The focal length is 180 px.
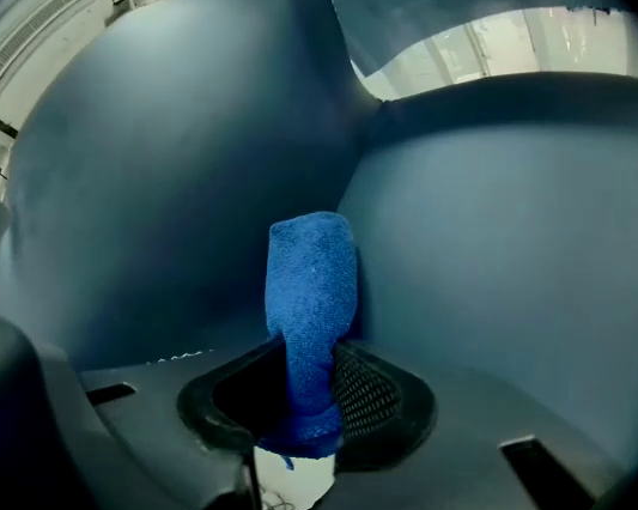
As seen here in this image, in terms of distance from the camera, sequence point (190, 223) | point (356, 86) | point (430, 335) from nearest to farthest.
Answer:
point (430, 335) → point (190, 223) → point (356, 86)

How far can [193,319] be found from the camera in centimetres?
12.3

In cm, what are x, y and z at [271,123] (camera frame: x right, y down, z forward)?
(-4.2, -11.9, 13.7)

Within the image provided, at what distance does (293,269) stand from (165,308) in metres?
0.108

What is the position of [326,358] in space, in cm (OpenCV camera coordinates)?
(0.4, 5.7, 9.3)

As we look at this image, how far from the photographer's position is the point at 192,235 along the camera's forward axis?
11.7cm

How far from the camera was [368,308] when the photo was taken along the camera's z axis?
0.417 feet

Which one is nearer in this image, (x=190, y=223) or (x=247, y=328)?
(x=190, y=223)

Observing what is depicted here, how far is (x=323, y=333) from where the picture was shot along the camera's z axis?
3.72 inches

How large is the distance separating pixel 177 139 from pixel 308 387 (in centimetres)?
19.4

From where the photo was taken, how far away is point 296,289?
0.104 meters

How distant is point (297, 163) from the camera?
0.515 ft

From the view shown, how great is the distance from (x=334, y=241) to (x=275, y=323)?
0.202 feet

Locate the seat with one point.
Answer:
[521,240]

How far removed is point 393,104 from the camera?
0.186 metres

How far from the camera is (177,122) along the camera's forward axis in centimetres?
9.7

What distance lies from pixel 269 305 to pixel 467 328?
11.5cm

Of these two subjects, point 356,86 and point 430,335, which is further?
point 356,86

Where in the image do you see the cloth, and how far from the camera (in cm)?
[311,289], 10.2 cm
